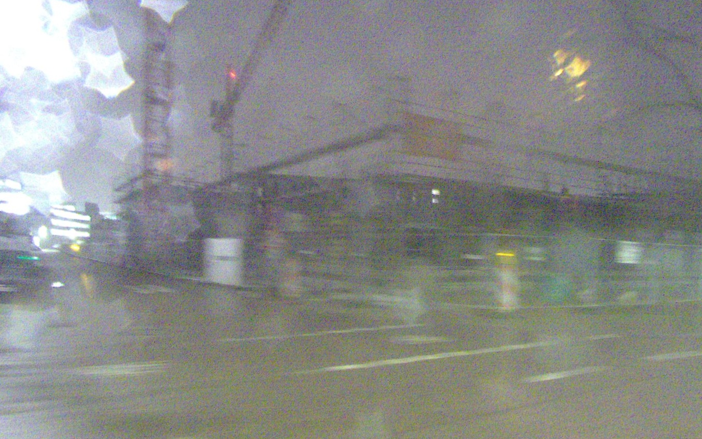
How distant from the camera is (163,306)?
12980mm

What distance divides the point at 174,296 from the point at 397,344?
31.5 feet

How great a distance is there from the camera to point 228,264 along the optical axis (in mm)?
19348

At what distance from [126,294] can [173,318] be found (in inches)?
252

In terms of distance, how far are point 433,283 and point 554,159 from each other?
32.3 ft

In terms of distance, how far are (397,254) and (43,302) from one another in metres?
16.1

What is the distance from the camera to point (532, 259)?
12658mm

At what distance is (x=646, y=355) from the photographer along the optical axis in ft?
26.1

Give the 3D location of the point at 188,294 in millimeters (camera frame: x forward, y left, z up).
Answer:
(15965, 5301, -2339)

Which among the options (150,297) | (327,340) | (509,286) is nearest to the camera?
(327,340)

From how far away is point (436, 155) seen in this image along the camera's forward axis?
74.4 feet

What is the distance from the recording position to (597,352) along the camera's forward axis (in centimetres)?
820

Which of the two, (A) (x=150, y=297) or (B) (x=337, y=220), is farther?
(B) (x=337, y=220)

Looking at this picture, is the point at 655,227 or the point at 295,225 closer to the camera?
the point at 295,225

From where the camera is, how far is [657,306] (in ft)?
51.1

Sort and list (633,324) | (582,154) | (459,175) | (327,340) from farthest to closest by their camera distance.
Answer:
(582,154) → (459,175) → (633,324) → (327,340)

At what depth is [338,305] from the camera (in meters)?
13.7

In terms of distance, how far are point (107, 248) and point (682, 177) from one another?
4457 centimetres

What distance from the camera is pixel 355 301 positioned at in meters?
13.9

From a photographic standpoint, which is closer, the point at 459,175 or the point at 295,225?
the point at 295,225

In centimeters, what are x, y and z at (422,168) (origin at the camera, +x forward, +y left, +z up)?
(2254, -311, 214)

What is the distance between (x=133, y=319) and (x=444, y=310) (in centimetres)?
725

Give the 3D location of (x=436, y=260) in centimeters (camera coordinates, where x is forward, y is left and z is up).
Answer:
(2390, -399, -188)
